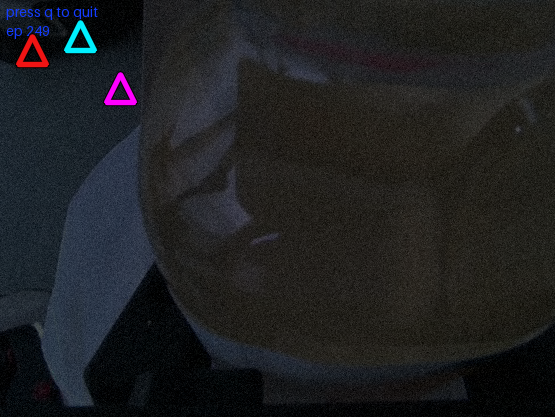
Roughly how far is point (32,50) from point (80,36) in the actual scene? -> Straight line: 0.17 meters.
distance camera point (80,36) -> Roughly 1.40 meters from the viewpoint.
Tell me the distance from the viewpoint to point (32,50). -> It's about 1.37 meters away.
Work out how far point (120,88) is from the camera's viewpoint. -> It's 1.31 meters away.
